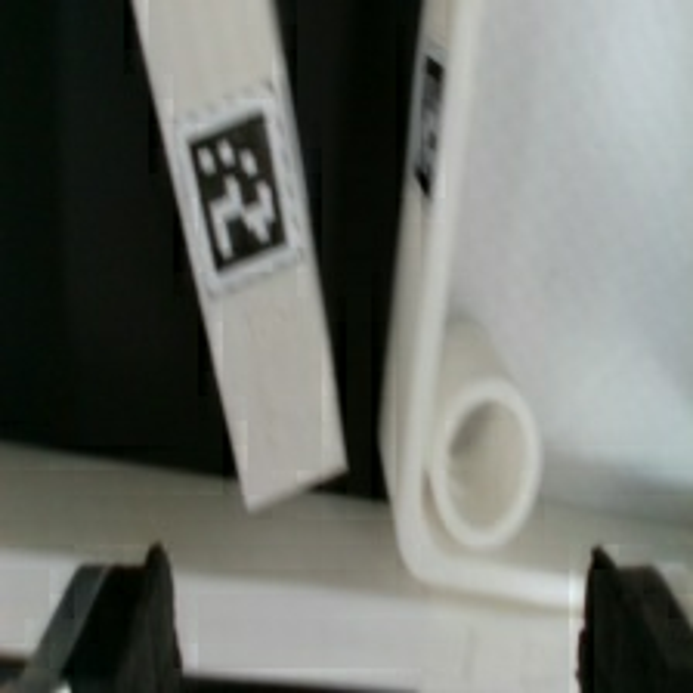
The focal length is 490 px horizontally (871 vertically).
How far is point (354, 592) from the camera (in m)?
0.15
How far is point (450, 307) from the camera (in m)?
0.17
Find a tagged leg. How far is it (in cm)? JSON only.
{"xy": [249, 264], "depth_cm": 13.0}
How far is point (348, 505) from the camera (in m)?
0.18
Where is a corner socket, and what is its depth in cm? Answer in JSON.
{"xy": [481, 465], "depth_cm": 16.7}
